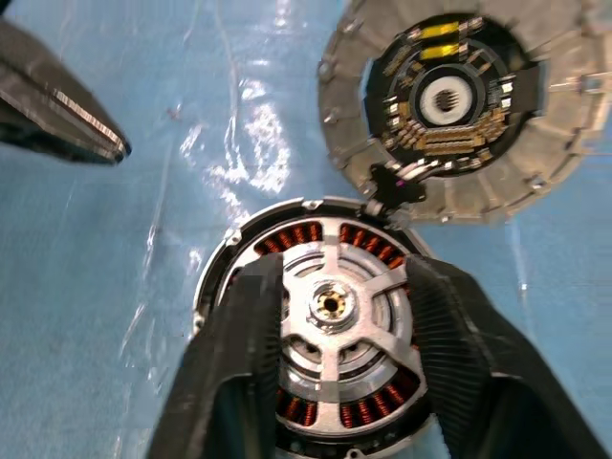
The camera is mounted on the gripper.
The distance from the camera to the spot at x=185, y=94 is 225 mm.
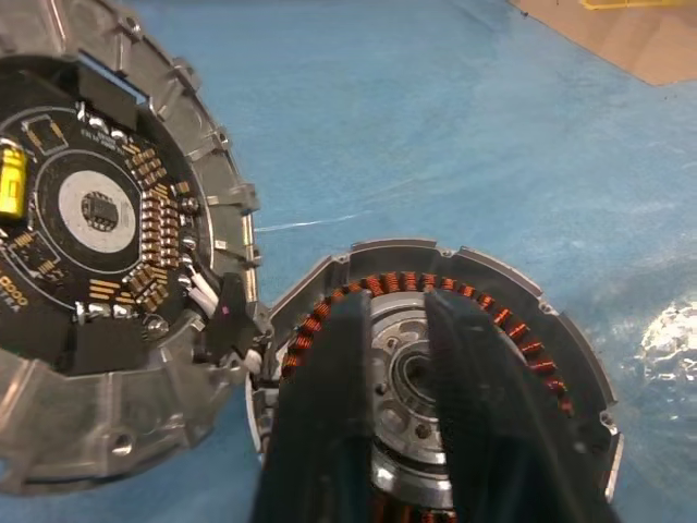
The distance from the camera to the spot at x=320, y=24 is 344 mm.
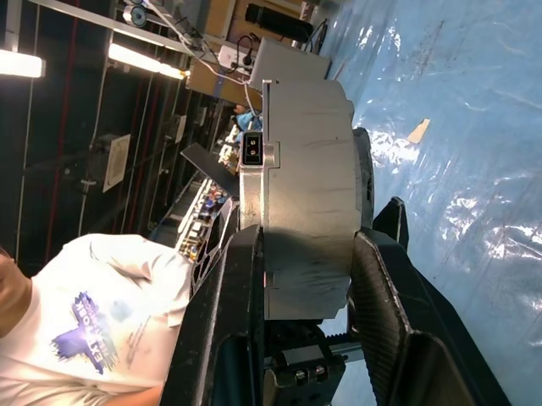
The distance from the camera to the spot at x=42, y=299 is 797 mm.
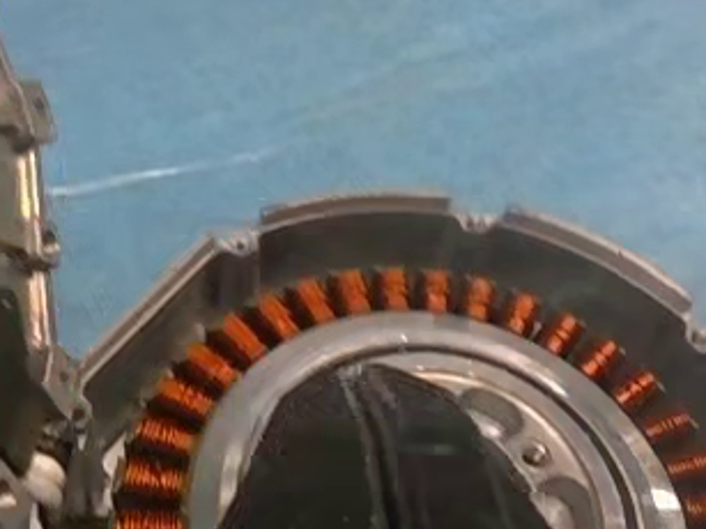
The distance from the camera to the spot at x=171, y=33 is 208 mm.
